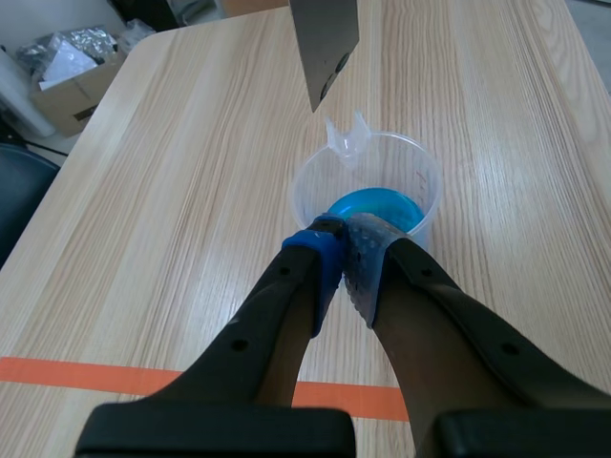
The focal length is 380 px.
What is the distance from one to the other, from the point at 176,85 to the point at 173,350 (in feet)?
1.247

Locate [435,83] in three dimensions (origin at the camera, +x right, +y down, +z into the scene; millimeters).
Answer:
(134, -161, 394)

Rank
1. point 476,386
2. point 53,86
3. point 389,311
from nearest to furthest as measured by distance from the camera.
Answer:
point 476,386
point 389,311
point 53,86

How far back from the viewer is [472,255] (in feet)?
0.926

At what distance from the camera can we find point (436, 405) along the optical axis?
2.88 inches

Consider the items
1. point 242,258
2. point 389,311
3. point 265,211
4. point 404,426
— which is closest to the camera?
point 389,311

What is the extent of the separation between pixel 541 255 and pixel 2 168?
573 mm

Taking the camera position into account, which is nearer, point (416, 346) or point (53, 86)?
point (416, 346)

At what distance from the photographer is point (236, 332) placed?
64 millimetres

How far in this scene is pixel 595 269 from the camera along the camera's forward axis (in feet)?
0.838

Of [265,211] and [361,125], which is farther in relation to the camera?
[265,211]

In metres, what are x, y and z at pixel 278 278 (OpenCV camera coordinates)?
(-0.006, 0.009, 0.080)

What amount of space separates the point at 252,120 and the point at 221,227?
0.148 meters

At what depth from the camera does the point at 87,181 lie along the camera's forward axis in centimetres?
44.6

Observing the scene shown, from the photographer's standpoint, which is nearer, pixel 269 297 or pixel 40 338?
pixel 269 297

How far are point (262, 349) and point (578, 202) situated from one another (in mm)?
313

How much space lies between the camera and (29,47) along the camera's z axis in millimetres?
1984

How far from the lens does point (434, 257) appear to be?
0.288 m

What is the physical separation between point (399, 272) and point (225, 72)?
0.498 meters

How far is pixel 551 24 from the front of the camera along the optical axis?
403mm

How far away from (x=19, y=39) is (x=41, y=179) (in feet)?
6.951

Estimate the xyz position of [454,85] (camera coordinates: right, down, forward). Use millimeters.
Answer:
(151, -156, 386)

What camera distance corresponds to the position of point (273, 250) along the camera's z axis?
1.074ft
